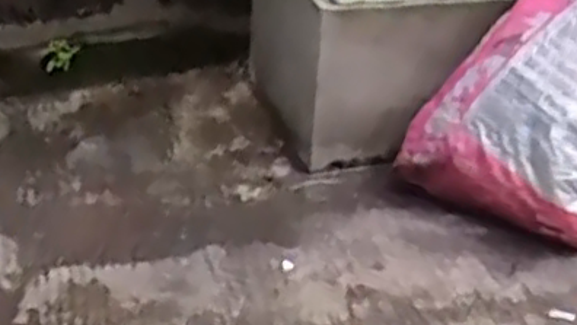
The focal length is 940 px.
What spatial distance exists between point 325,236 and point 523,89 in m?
0.363

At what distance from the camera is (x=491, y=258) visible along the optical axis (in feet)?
4.425

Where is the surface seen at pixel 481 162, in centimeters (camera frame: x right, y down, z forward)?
(28.5, 0.0, 136.9)

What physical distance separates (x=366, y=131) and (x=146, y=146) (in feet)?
1.226

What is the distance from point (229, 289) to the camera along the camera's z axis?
52.68 inches

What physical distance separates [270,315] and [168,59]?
2.244 feet

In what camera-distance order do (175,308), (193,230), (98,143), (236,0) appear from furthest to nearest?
(236,0) → (98,143) → (193,230) → (175,308)

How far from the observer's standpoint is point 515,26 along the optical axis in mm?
1382

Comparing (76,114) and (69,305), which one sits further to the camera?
(76,114)

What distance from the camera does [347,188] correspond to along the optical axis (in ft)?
5.173

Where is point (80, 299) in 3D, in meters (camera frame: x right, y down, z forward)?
(-0.285, 0.188, 1.320)

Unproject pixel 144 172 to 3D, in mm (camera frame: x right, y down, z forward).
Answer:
(-237, 16, 1576)

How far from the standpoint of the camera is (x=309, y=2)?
146.0 centimetres

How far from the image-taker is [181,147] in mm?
1619

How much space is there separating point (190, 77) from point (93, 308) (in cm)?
61.4

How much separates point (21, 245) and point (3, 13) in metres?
0.462

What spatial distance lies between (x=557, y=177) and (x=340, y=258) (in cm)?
33.5

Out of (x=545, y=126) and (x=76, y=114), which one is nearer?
(x=545, y=126)

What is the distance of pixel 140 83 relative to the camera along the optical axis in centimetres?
175.0

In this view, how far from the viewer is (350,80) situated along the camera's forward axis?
4.818 feet

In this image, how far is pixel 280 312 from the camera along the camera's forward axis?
4.247 feet

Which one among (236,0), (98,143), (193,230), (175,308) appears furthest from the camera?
(236,0)

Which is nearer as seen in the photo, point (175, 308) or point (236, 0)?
point (175, 308)
